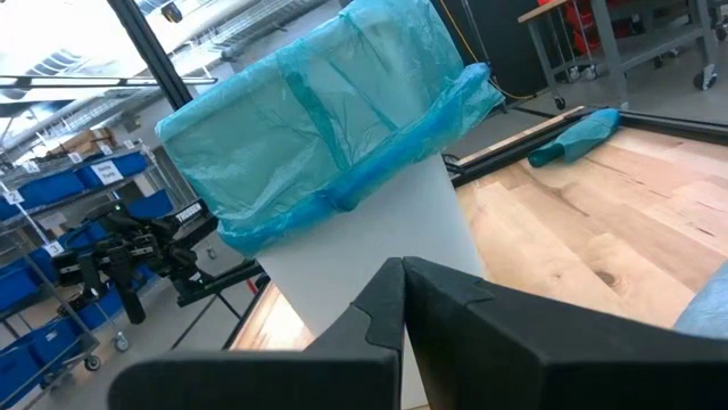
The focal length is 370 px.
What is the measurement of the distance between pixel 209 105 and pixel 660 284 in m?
0.377

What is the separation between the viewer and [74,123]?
4411 millimetres

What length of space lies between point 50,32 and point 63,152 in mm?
1221

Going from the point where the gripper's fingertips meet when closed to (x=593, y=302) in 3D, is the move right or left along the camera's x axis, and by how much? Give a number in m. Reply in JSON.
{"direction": "right", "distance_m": 0.192}

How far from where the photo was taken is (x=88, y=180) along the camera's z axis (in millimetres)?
3524

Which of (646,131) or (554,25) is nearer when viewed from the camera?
(646,131)

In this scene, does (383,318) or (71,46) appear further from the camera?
(71,46)

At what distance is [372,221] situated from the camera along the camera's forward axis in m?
0.239

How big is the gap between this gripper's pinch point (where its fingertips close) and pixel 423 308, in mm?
28

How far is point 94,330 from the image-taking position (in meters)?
3.342

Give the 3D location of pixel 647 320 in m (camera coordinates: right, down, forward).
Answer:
(0.221, 0.088, 0.285)

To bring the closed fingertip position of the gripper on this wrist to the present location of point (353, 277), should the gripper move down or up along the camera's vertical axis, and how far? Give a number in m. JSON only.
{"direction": "down", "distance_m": 0.030}

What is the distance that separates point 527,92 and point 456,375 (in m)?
5.296

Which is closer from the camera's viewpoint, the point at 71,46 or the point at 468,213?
the point at 468,213

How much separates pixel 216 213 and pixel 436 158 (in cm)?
15.6

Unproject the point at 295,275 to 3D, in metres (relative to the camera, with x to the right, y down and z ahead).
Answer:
(-0.050, 0.048, 0.264)

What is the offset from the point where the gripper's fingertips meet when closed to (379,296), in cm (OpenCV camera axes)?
(-0.8, 0.0, -3.2)

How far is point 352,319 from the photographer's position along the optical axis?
6.7 centimetres

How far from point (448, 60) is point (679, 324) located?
8.04 inches

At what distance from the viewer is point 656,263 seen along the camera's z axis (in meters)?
0.331

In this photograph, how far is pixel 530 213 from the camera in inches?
20.40

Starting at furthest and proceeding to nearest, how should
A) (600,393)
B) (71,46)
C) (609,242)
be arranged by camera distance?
(71,46) → (609,242) → (600,393)

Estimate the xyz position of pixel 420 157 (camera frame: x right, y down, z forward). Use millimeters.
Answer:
(31, -28, 210)

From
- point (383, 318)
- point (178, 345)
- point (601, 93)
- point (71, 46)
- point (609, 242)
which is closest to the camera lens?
point (383, 318)

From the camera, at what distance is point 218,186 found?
0.245 m

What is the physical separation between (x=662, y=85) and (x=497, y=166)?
3227 mm

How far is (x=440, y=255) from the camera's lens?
0.256 m
